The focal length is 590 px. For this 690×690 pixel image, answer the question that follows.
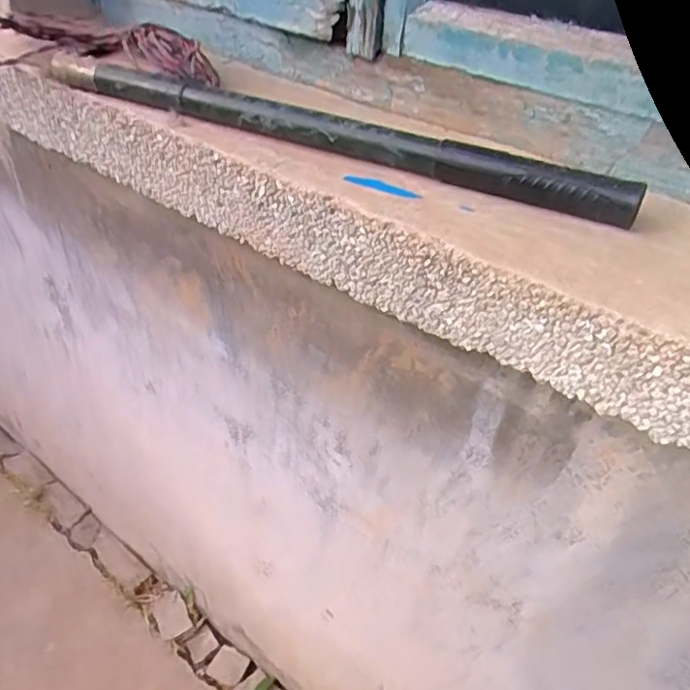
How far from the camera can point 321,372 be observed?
60.2 centimetres

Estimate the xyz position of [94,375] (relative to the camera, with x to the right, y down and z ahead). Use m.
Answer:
(-0.429, 0.052, 1.015)

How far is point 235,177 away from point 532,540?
395 mm

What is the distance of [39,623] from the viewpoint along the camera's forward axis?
1188mm

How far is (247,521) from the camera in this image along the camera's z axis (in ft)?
2.828

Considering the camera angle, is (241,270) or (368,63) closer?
(368,63)

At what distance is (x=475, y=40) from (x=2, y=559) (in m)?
1.376

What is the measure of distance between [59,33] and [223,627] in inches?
40.52

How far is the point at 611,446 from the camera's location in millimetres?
422

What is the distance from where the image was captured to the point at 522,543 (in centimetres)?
52.5

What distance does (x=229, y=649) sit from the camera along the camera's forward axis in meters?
1.155

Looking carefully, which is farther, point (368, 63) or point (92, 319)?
point (92, 319)

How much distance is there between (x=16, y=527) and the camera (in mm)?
1346

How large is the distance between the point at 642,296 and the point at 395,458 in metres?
0.300

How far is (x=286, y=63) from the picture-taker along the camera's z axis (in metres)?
0.585

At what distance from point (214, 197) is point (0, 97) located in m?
0.334

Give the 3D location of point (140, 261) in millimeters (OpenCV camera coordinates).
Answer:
(-257, -105, 742)

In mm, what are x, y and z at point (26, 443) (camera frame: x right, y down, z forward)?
(-802, 248, 1493)

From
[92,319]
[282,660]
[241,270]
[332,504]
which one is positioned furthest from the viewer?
[282,660]

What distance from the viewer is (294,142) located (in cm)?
46.2

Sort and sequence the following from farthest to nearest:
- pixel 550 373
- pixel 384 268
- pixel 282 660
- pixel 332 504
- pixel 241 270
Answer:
pixel 282 660 > pixel 332 504 > pixel 241 270 > pixel 384 268 > pixel 550 373

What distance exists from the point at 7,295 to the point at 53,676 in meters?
0.728
